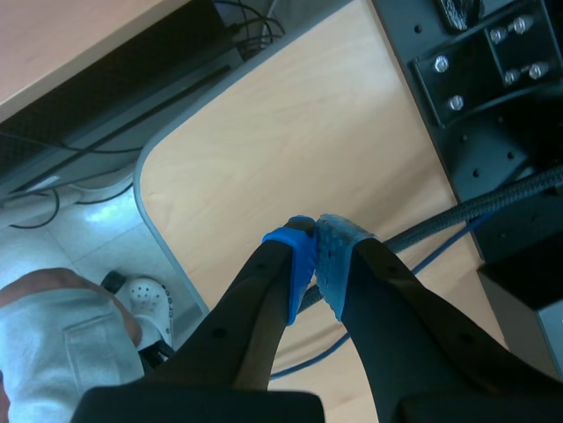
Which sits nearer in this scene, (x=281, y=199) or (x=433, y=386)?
(x=433, y=386)

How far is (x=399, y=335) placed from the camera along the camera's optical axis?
0.261 ft

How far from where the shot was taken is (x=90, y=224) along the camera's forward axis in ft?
3.338

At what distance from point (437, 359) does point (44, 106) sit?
1.647 feet

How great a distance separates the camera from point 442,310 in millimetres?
75

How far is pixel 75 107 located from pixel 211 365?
1.531ft

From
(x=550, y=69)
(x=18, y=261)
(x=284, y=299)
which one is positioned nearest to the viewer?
(x=284, y=299)

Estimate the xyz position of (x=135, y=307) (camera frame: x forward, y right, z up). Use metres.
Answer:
(1.016, -0.441, -0.265)

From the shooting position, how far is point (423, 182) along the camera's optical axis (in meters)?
0.281

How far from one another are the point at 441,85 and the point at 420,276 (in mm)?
155

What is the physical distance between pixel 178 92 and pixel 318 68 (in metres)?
0.279

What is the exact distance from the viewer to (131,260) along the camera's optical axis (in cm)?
105.4

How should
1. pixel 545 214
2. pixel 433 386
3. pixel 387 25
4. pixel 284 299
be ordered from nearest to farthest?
pixel 433 386 → pixel 284 299 → pixel 387 25 → pixel 545 214

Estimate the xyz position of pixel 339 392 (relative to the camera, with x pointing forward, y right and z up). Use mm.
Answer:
(332, 54, -168)

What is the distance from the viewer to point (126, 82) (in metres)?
0.418

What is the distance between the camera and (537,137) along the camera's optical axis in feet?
0.863

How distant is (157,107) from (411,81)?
0.368 meters

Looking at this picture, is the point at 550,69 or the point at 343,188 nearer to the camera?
the point at 550,69

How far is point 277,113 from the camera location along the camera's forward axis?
0.269 m

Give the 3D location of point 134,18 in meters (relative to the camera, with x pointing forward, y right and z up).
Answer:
(0.263, -0.115, 0.154)

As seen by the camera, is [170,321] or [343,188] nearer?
[343,188]

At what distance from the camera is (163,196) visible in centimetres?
28.4

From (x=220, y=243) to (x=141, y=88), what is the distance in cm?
25.6
